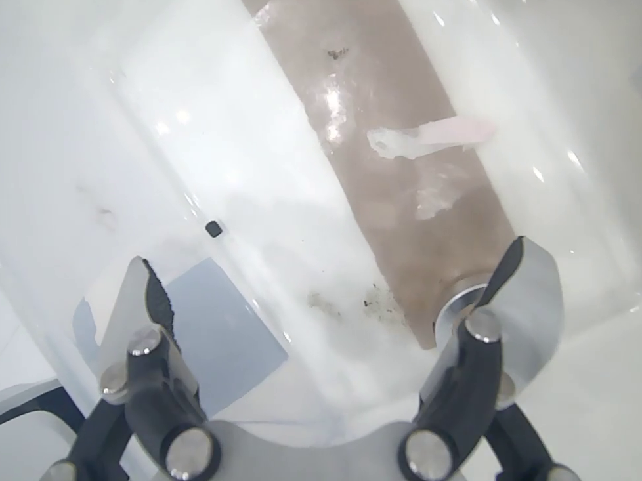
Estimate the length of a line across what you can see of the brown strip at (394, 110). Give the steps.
Actual size ≈ 5.7 cm
Edges: (323, 147), (442, 86)
Apparent size = √((442 - 323)² + (147 - 86)²) = 134 px
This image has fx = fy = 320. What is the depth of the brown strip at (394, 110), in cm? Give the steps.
Depth = focal length · actual size / apparent size = 320 · 5.7 / 134 = 13.6 cm
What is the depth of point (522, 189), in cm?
13.1
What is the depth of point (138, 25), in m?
0.166
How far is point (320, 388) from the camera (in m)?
0.187
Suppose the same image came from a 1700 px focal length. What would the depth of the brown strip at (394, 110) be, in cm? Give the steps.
Depth = focal length · actual size / apparent size = 1700 · 5.7 / 134 = 72.3 cm
